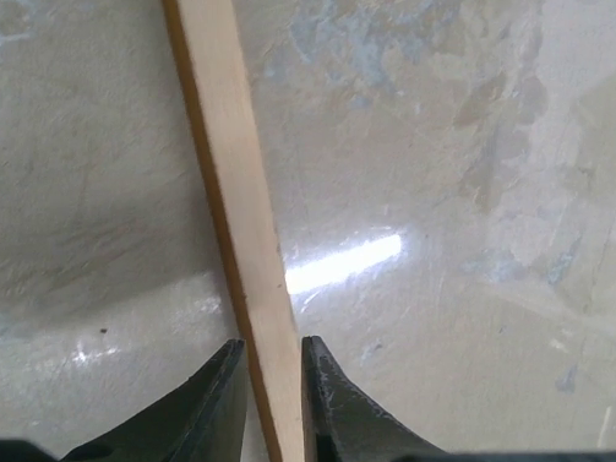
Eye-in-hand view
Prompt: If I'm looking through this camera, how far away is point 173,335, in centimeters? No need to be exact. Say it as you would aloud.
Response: eighteen centimetres

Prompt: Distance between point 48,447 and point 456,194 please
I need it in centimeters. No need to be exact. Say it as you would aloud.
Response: eighteen centimetres

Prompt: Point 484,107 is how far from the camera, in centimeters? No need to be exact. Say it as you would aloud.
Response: twenty-one centimetres

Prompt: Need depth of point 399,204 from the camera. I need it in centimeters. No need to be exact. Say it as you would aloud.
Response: twenty centimetres

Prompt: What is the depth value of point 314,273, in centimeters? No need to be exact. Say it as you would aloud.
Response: nineteen centimetres

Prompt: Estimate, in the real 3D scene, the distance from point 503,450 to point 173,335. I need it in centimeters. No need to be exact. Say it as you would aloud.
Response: nineteen centimetres

